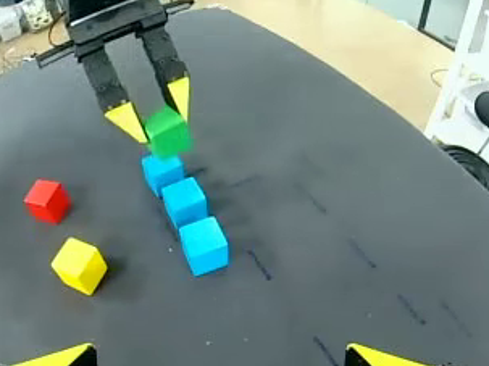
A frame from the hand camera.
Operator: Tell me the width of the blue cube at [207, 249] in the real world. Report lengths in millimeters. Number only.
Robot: 34
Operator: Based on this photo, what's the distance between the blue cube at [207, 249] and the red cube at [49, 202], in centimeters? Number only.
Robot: 16
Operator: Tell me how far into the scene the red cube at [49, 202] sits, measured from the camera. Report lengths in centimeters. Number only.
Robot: 29
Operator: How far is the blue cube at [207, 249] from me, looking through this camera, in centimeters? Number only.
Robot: 25
